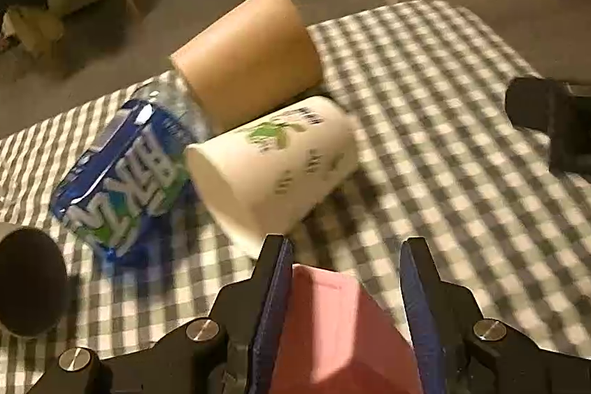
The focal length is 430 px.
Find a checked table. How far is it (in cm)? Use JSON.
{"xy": [502, 208], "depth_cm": 23.4}
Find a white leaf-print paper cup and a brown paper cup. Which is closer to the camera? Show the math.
White leaf-print paper cup: at (278, 166), depth ≈ 21.0 cm
Brown paper cup: at (243, 68), depth ≈ 27.7 cm
Compare the depths: 21.0 < 27.7
Closer: white leaf-print paper cup
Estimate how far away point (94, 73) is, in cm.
151.9
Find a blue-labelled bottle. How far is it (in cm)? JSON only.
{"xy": [124, 180], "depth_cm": 21.9}
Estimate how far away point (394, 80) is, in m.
0.33
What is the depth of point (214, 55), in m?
0.27
